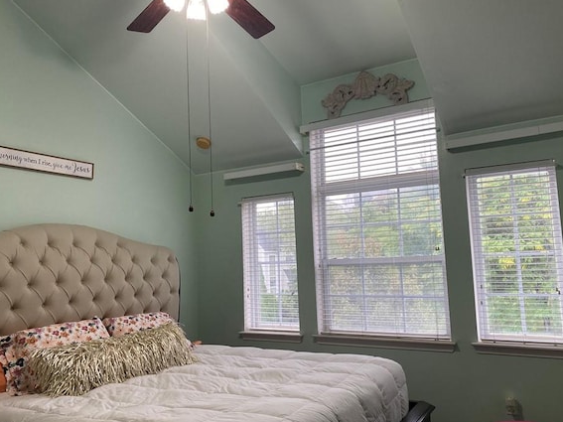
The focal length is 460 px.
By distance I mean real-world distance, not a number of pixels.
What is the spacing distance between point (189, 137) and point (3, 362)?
2273 mm

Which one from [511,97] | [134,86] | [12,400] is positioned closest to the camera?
[12,400]

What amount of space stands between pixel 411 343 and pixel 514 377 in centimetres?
70

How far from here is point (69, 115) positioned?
3.30 metres

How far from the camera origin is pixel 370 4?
3.15 meters

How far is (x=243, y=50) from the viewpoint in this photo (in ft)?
11.3

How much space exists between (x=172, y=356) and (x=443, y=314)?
6.35ft

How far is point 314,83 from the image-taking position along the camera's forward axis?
4.03 m

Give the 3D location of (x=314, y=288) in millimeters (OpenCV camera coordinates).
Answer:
(275, 650, 3816)

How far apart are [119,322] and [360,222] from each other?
77.1 inches

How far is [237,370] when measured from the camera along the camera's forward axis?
2570 millimetres

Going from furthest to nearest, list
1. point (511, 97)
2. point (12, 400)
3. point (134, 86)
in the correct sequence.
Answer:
point (134, 86), point (511, 97), point (12, 400)

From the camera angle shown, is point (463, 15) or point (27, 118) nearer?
point (463, 15)

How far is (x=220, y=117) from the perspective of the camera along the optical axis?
379 cm

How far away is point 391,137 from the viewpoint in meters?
3.63

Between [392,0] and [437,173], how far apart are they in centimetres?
126

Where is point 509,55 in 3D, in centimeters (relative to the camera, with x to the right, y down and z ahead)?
(135, -92, 269)

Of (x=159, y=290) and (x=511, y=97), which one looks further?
(x=159, y=290)

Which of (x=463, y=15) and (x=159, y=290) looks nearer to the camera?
(x=463, y=15)

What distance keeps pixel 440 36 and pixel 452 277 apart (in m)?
1.65

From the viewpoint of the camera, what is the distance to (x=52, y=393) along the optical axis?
2175mm

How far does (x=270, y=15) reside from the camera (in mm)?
3349

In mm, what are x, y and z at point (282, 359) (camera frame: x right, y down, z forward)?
(6, 919, 2807)
